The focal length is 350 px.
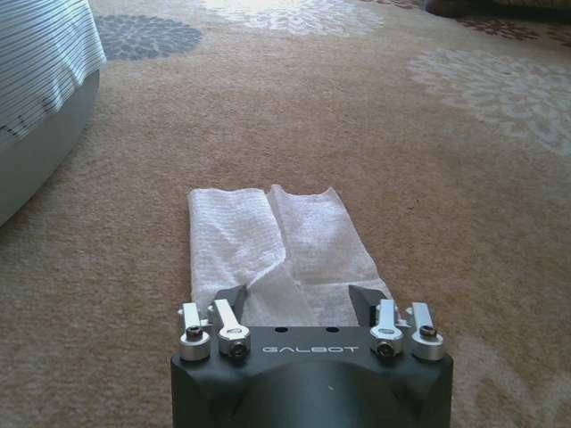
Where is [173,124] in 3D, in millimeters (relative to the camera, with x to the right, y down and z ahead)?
(-146, -125, 470)

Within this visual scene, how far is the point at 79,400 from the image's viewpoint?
20.7cm

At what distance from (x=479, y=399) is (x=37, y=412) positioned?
0.899ft

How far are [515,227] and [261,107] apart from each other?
0.372 m

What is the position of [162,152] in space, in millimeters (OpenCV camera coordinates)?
(-142, -76, 417)

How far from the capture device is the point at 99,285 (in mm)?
267

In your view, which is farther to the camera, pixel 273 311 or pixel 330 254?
pixel 330 254

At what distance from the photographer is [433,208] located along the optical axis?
38.2 cm

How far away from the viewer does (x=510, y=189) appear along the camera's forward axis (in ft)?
1.405

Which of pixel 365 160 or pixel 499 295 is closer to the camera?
pixel 499 295

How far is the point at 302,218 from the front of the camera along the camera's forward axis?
33.7cm

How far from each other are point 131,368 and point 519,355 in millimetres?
276

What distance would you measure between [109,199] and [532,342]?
389mm

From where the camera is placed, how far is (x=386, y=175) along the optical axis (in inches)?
16.76

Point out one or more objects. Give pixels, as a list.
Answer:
- trash (277, 245)

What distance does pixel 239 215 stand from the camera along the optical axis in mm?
327

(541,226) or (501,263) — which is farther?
(541,226)

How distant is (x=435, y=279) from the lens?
305 millimetres
